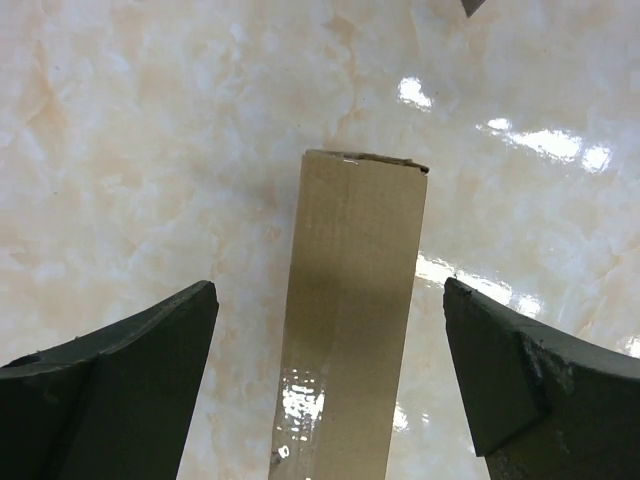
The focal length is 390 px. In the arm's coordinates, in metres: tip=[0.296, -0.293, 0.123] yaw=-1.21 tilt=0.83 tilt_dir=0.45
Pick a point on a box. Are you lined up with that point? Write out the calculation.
Box: pixel (355, 300)
Spot straight below the gripper: (331, 285)
Gap right in the picture ≈ 0.009 m
Gap up in the picture ≈ -0.007 m
Picture right, in the arm's axes = (cos(yaw), sin(yaw)) = (cos(-1.21), sin(-1.21)) = (0.353, -0.936)
Picture up, in the arm's axes = (-sin(yaw), cos(yaw)) = (0.936, 0.353)
Move = gap right × picture right + gap up × picture up = 0.009 × (0.353, -0.936) + (-0.007) × (0.936, 0.353) = (-0.003, -0.011) m
Target = tip + move = (0.296, -0.293) + (-0.003, -0.011) = (0.293, -0.304) m
Distance to move = √((-0.003)² + (-0.011)²) = 0.011 m
Lined up (within 0.02 m)? 0.011 < 0.02, so yes
